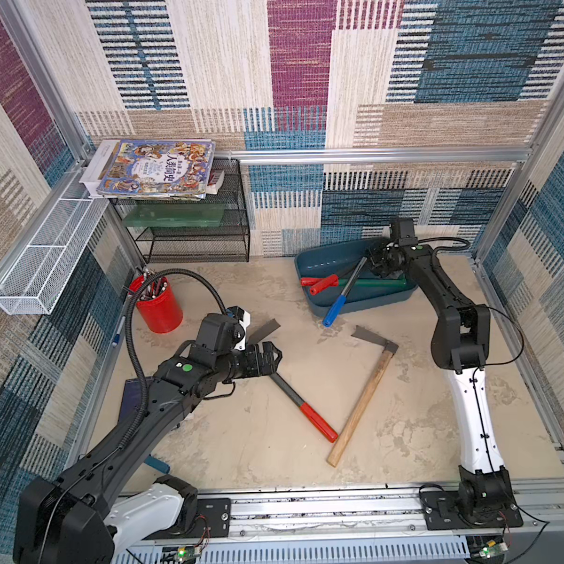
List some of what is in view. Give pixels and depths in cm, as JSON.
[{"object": "colourful picture book", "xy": [175, 170], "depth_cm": 81.2}, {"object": "white wire mesh basket", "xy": [50, 257], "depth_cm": 76.4}, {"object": "red pen cup", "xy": [158, 304], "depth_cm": 94.7}, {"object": "black wire shelf rack", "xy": [228, 243], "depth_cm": 122.3}, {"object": "green tray on shelf", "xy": [163, 215], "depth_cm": 101.8}]
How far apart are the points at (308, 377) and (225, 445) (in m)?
0.264
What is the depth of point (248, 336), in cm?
96.2
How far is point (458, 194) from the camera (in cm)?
109.7
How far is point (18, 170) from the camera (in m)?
0.742
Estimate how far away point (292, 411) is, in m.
0.882
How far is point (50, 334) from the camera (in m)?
0.826
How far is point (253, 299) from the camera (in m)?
1.135
